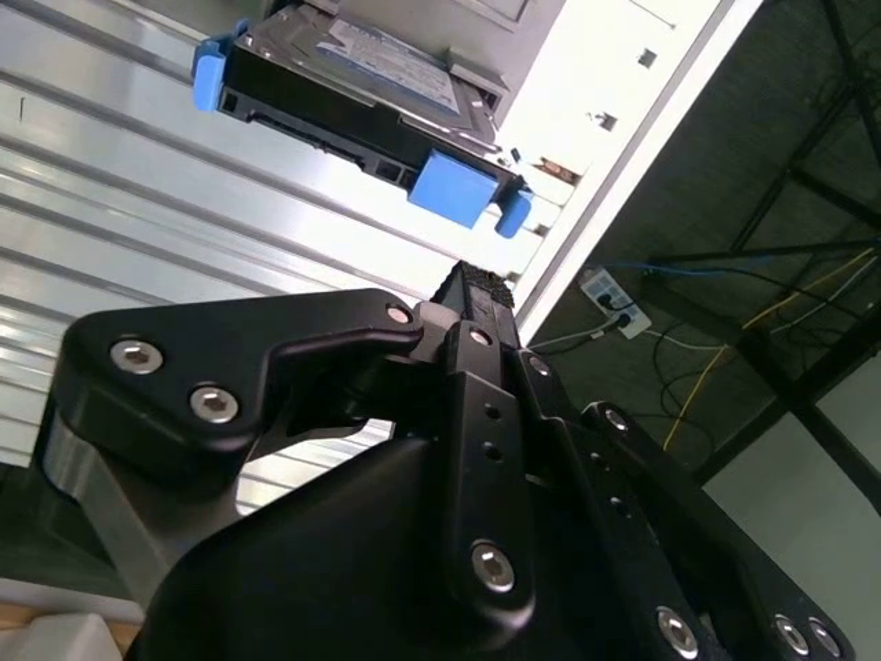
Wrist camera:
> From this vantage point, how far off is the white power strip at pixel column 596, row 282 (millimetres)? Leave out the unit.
1362
